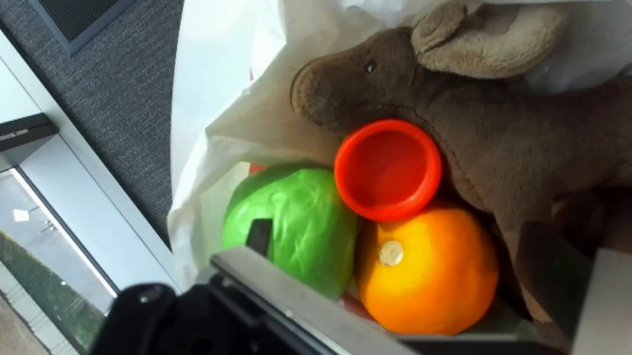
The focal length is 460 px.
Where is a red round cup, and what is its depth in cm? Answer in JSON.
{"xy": [389, 170], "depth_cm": 22.2}
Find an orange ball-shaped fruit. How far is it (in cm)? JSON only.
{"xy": [430, 275], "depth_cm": 21.9}
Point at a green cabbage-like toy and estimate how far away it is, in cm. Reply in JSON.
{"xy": [300, 215], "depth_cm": 22.2}
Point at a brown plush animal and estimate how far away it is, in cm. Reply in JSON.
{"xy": [502, 132], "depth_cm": 20.2}
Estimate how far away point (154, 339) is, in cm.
9.0
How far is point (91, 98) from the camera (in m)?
1.12
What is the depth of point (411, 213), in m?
0.23
